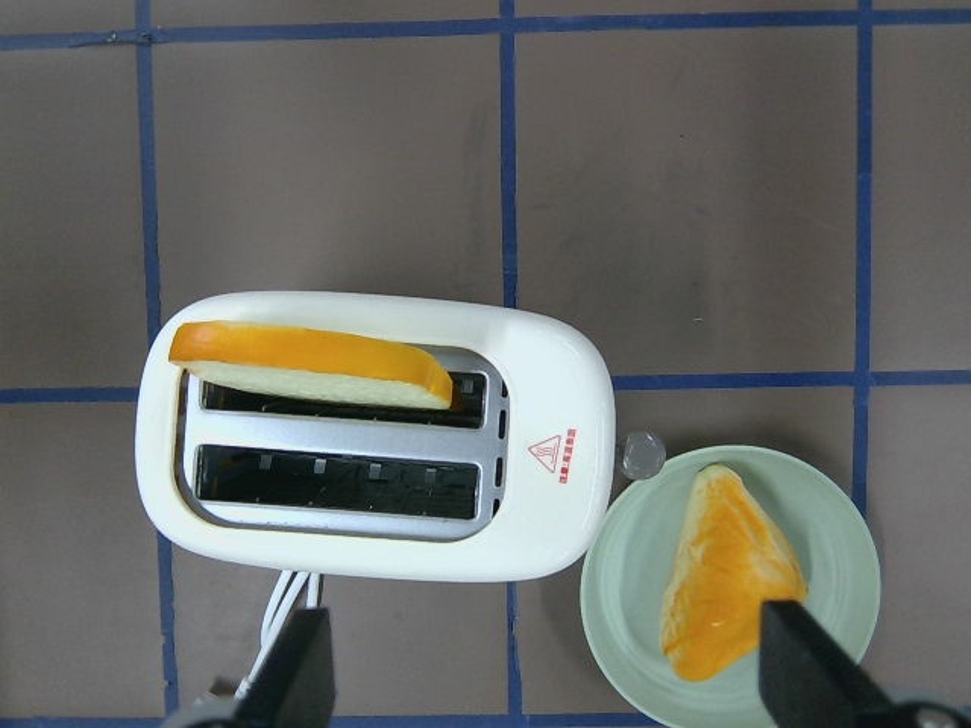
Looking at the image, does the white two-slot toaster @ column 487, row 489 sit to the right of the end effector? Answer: No
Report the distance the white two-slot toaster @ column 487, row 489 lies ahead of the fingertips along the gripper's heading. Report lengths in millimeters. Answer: 164 millimeters
